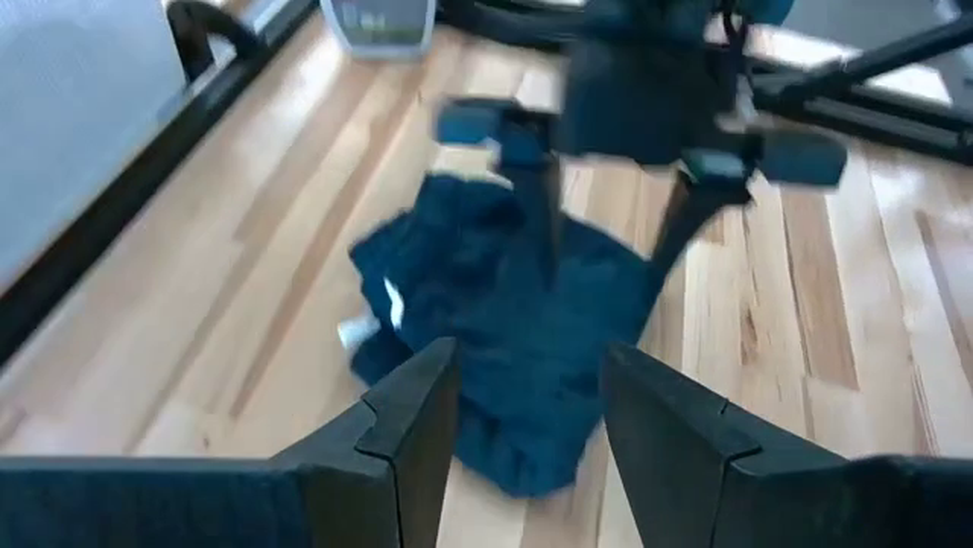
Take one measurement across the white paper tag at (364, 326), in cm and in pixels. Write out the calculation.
True size ≈ 2.8 cm
Opposite edges: (341, 338), (378, 320)
Size in the image = √((378 − 341)² + (338 − 320)²) = 41 px
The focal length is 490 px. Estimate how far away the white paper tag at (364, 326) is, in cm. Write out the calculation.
Depth = focal length × true size ÷ size in the image = 490 × 2.8 ÷ 41 = 33.5 cm
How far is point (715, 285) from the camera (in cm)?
39.2
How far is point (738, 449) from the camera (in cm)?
6.1
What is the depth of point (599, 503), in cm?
29.4
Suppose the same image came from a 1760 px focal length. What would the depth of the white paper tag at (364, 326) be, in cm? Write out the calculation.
Depth = focal length × true size ÷ size in the image = 1760 × 2.8 ÷ 41 = 120.2 cm
